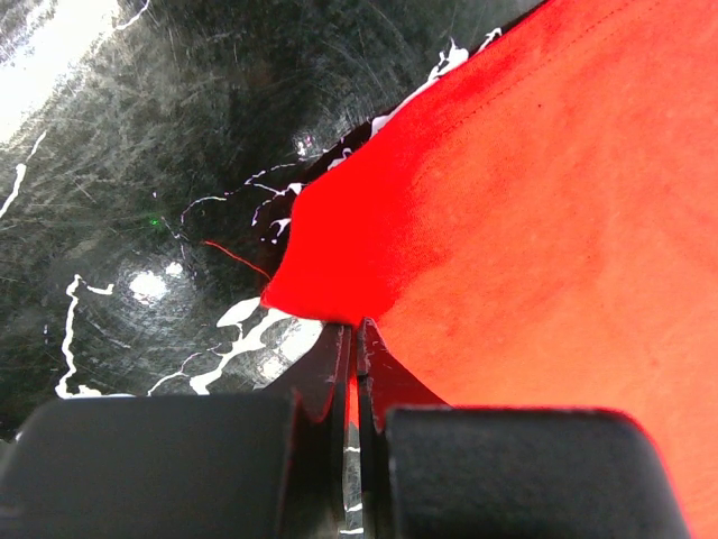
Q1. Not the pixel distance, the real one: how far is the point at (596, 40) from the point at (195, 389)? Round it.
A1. 17 centimeters

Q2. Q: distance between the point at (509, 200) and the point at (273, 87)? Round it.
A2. 9 centimeters

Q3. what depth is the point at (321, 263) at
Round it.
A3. 14 centimeters

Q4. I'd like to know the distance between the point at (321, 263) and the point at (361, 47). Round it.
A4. 6 centimeters

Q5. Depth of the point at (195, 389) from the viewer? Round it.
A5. 15 centimeters

